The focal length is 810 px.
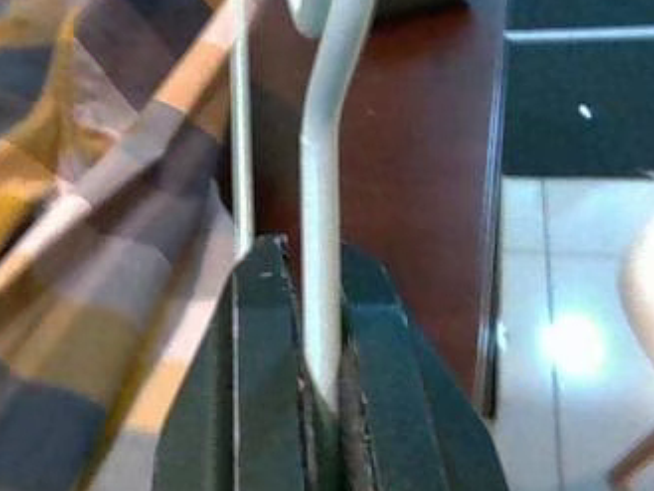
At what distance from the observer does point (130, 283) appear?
0.266 meters

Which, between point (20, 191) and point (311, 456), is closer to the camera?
point (311, 456)

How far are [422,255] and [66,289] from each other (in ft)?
0.466

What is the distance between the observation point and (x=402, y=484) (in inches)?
2.77

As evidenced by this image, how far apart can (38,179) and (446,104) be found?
215 mm

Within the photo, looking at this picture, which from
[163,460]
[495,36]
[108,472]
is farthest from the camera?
[495,36]

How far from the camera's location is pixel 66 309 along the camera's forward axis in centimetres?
25.3

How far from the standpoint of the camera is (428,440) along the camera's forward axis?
0.245 feet

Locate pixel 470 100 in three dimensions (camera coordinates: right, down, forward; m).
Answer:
(0.073, -0.076, 0.421)

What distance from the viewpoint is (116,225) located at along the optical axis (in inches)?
10.94

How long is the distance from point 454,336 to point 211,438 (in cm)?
22.6

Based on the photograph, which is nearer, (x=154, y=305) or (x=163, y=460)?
(x=163, y=460)

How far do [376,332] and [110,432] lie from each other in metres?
0.183

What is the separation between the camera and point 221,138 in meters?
0.314

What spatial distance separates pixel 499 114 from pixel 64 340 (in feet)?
0.830

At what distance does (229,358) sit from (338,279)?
1.5 centimetres

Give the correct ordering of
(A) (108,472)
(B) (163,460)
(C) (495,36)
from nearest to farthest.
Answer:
(B) (163,460) → (A) (108,472) → (C) (495,36)

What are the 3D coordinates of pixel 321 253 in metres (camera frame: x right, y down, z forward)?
(-0.001, 0.001, 0.089)

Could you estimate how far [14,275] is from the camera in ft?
0.817

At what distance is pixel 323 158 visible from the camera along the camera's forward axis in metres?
0.093

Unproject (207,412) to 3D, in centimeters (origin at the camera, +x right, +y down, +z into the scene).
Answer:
(-1.1, 1.6, 7.7)

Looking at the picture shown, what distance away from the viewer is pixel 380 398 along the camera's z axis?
7.8 centimetres
